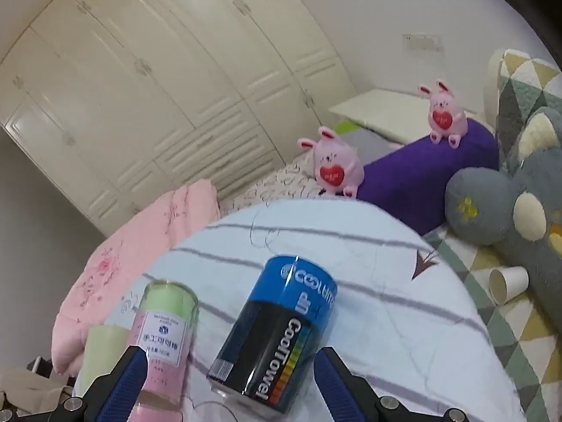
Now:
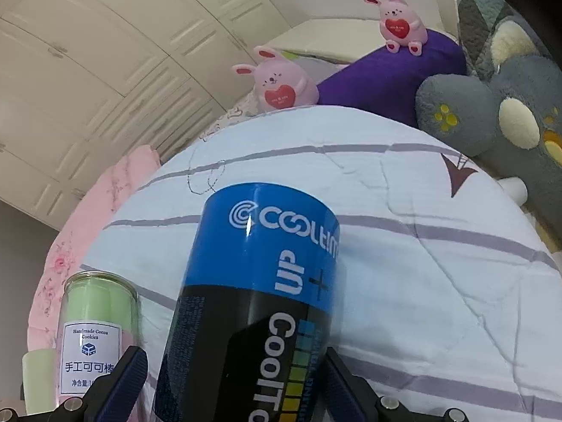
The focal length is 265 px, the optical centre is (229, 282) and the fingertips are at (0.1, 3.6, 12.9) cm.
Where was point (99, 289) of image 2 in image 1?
[175, 292]
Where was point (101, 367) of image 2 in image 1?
[169, 343]
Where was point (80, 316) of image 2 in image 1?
[160, 307]
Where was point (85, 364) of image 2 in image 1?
[159, 338]
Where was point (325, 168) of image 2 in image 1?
[341, 250]
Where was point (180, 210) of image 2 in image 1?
[241, 254]
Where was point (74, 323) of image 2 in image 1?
[154, 310]
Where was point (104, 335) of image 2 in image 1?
[175, 324]
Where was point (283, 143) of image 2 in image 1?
[320, 225]
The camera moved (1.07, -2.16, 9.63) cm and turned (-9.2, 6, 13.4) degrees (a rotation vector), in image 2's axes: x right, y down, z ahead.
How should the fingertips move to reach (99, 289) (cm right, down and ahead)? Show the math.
In image 1: (175, 292)
Lens distortion: too large to triangulate
Depth by eye: about 18.7 cm
Right of the camera: about -10.0 cm
Down from the camera: about 0.5 cm
Offset = (right, down, depth) - fingertips = (-10.0, 0.5, 18.7) - (0.1, 3.6, 12.9) = (-10.1, -3.1, 5.8) cm
Would the fingertips close on that exact spot? no
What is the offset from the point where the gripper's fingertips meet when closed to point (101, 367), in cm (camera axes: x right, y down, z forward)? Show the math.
In image 1: (169, 343)
Lens distortion: too large to triangulate
Depth by eye: about 15.3 cm
Right of the camera: about -8.4 cm
Down from the camera: about 5.6 cm
Offset = (right, down, depth) - fingertips = (-8.4, 5.6, 15.3) - (0.1, 3.6, 12.9) = (-8.5, 2.0, 2.4) cm
Would the fingertips close on that exact spot? no
